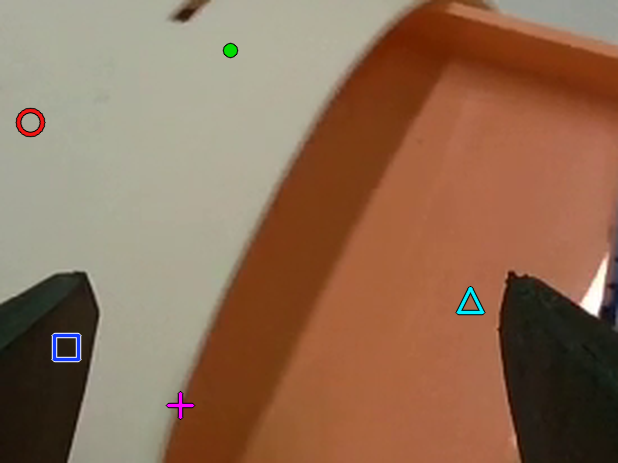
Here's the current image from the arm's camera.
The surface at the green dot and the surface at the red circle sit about 60 mm from each other.
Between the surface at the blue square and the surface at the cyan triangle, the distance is 149 mm.
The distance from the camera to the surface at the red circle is 244 mm.
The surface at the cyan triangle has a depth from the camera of 262 mm.
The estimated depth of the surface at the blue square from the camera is 141 mm.
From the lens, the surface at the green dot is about 236 mm away.
